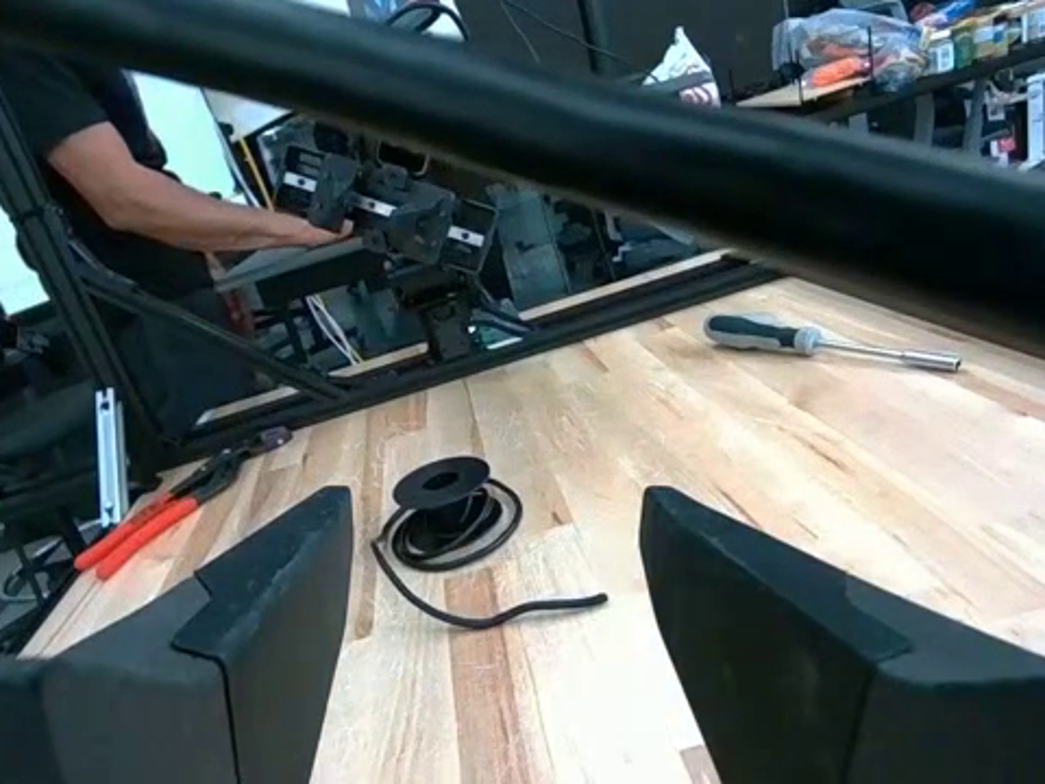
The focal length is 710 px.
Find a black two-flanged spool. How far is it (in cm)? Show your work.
Pixel: (453, 523)
Opposite edges: (390, 533), (513, 492)
Span in pixels = √((513 - 390)² + (533 - 492)²) = 130 px
Actual span ≈ 9.1 cm
Distance from the camera = focal length · actual span / span in pixels = 710 · 9.1 / 130 = 49.7 cm
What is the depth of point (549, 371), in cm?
69.6
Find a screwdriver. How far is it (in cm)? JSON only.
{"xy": [754, 334], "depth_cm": 58.2}
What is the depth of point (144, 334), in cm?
80.1
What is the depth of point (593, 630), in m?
0.348
